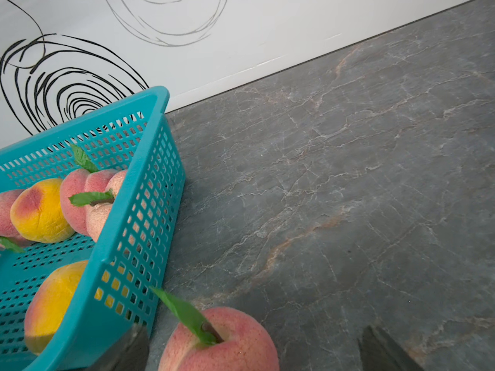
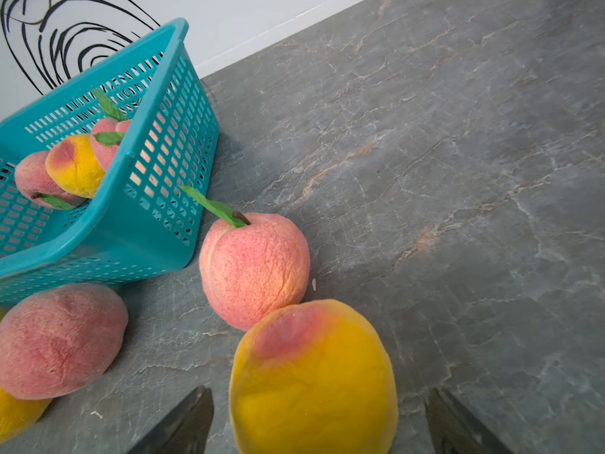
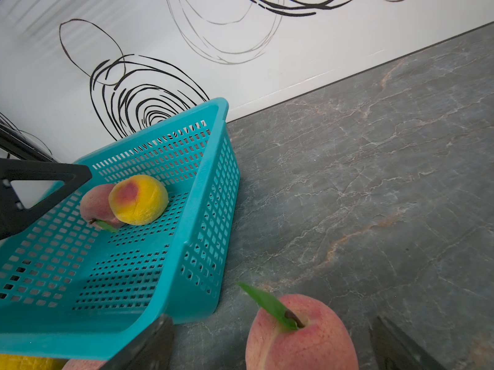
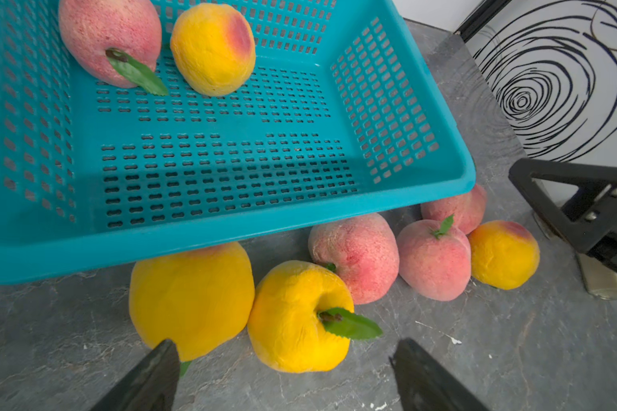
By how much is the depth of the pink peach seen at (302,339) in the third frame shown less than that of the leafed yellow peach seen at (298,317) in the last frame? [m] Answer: 0.050
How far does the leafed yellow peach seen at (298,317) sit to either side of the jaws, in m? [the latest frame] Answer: right: 0.009
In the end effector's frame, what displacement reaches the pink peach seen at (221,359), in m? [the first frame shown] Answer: left: 0.018, down: 0.061, forward: 0.016
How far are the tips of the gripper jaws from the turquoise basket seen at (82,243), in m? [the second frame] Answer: 0.157
